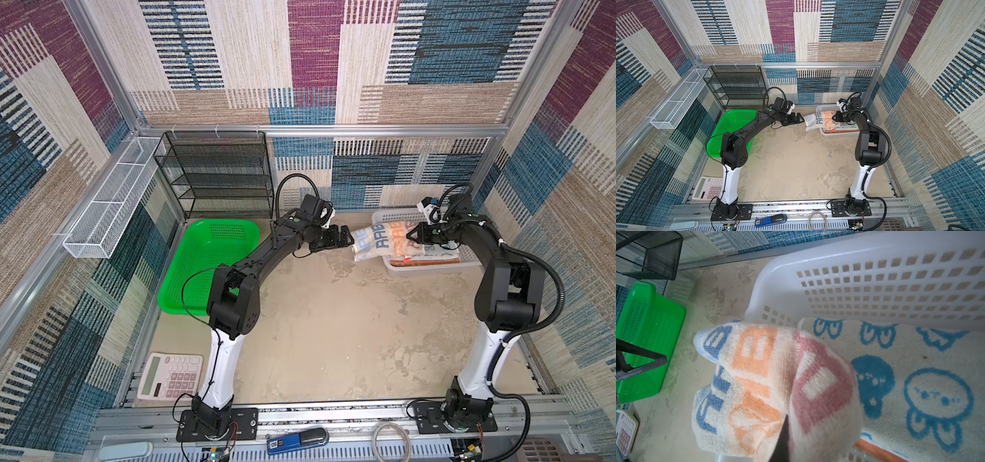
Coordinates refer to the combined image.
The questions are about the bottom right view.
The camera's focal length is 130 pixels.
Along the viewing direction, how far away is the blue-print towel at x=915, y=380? 13.5 centimeters
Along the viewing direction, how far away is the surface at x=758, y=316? 17.1 centimeters
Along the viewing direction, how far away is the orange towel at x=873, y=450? 15.2 centimeters
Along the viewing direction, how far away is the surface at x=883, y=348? 15.3 centimeters
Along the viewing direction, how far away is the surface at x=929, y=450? 12.0 centimeters
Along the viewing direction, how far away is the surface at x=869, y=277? 13.6 centimeters
